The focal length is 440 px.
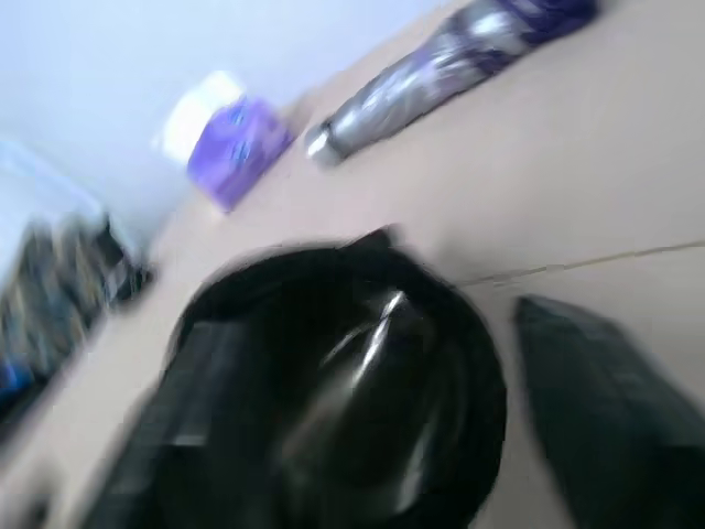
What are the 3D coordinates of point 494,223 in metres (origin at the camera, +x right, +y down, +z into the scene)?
(0.068, -0.019, 0.198)

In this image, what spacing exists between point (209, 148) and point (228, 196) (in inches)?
2.43

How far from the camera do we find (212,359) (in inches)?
2.65

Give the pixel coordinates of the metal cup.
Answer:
(369, 365)

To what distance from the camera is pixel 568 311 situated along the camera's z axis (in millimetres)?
83

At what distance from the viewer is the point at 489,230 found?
0.20 meters

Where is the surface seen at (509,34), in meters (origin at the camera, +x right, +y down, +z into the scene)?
(0.099, -0.139, 0.260)

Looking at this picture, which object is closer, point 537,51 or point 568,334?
point 568,334

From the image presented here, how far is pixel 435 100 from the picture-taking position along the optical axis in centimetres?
30.7

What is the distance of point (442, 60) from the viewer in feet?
0.94

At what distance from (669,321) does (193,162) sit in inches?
16.88

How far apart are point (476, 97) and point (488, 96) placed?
11 millimetres

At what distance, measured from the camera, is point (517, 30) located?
0.844ft

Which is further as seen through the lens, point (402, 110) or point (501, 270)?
point (402, 110)

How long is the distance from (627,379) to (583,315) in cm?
1.8

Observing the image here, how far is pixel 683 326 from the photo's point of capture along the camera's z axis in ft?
0.40

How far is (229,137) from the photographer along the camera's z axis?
44.7 centimetres
